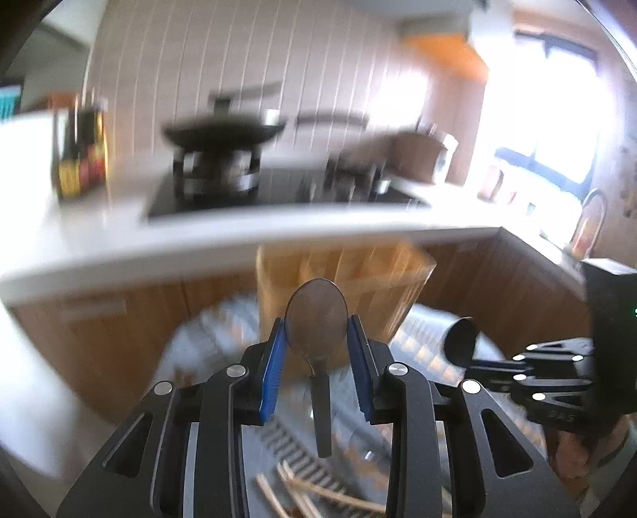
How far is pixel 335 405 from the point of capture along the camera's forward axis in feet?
0.822

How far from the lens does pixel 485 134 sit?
1048mm

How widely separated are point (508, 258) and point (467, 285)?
22.8cm

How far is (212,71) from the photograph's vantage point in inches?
22.30

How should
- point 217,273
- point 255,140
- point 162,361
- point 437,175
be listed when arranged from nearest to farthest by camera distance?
point 162,361, point 217,273, point 255,140, point 437,175

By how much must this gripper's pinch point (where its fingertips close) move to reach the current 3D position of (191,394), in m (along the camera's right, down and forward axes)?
(-0.042, 0.009, -0.065)

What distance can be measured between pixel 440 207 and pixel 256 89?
73.6cm

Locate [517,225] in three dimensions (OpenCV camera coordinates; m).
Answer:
(0.942, -0.185, 0.866)

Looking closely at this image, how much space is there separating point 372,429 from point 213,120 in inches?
21.47

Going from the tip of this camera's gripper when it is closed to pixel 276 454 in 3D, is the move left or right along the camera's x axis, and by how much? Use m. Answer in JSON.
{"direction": "left", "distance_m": 0.043}

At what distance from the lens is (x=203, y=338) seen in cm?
29.5

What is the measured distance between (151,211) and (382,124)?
3.348 ft

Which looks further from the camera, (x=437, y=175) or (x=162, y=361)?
(x=437, y=175)

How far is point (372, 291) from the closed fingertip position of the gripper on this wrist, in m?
0.111

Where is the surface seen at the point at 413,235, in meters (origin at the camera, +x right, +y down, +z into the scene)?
(0.209, -0.064, 0.509)

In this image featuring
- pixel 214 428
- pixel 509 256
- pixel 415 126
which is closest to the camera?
pixel 214 428

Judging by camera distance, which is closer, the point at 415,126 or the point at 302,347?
the point at 302,347

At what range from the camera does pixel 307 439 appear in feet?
0.692

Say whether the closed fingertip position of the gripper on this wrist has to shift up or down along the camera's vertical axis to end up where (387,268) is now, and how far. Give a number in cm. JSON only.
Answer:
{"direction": "up", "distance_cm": 2.9}

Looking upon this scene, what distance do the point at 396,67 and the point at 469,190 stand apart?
805mm

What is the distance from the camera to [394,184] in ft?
2.676

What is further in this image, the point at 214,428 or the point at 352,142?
the point at 352,142

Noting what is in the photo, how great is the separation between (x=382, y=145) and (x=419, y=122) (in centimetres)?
28.6

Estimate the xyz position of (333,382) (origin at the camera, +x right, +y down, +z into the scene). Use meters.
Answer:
(0.019, 0.145, 0.278)

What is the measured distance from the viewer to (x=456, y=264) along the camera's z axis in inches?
29.14

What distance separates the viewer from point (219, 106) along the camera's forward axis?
45.4cm

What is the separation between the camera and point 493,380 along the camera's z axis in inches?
4.82
